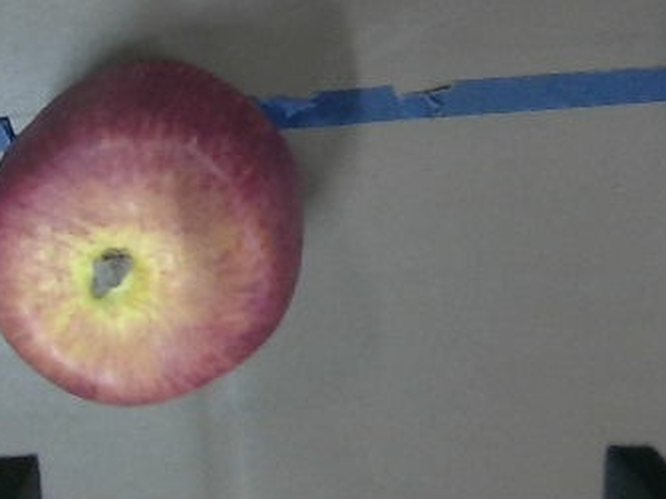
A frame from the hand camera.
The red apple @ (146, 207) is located 6.1 cm from the end effector's fingertips.
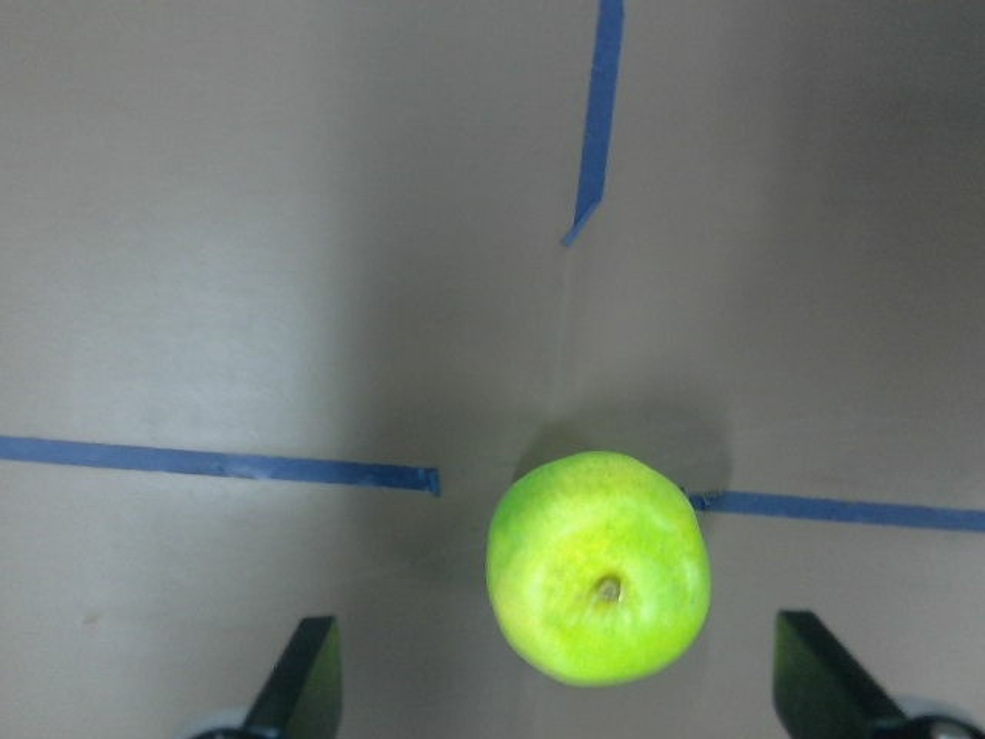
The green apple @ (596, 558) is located 7.6 cm from the end effector's fingertips.
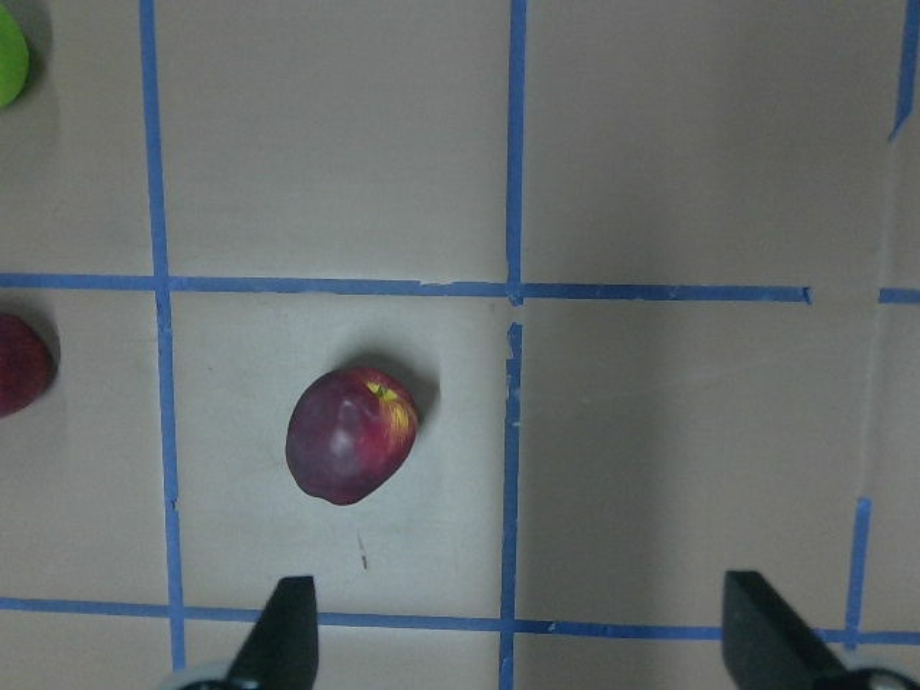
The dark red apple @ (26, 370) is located 41.1 cm from the end effector's fingertips.
